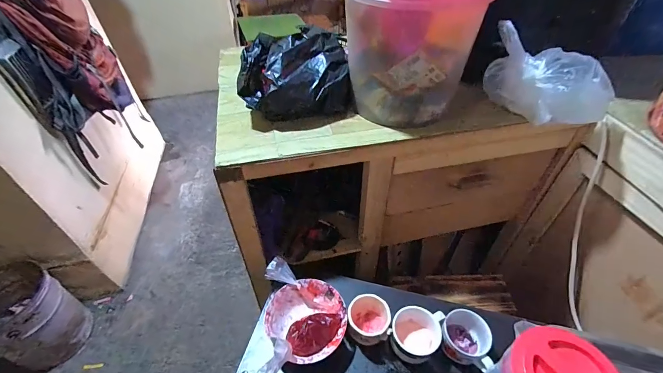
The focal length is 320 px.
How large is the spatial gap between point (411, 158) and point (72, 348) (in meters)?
1.61

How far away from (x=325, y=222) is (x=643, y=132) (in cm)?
68.4

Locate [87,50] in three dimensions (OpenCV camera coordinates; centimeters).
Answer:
(-99.8, -55.8, 132.9)

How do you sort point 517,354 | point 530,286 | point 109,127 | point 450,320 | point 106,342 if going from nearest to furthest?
point 517,354 < point 450,320 < point 530,286 < point 106,342 < point 109,127

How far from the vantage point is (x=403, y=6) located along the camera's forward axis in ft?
1.62

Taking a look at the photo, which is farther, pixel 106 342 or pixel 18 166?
pixel 106 342

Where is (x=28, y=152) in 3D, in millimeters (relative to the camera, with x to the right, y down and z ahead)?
(-1143, -127, 1225)

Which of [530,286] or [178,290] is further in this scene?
[178,290]

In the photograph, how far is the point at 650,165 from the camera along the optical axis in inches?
24.05

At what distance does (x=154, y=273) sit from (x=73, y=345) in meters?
0.40

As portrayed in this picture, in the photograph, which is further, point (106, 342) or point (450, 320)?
point (106, 342)

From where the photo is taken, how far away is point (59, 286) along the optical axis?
4.200 ft

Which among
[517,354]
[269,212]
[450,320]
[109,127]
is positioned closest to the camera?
[517,354]

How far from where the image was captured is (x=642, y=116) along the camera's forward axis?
67.0 cm

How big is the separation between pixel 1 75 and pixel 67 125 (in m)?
0.25

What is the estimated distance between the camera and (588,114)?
2.010 feet

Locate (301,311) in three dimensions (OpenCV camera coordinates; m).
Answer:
(-0.062, 0.257, 0.666)

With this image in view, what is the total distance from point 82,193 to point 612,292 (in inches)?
73.59

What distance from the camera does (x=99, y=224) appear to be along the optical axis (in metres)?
1.51

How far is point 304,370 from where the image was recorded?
0.61 m

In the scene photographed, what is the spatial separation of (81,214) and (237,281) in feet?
2.38

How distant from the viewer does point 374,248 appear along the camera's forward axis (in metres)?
0.85

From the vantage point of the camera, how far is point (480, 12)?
20.73 inches
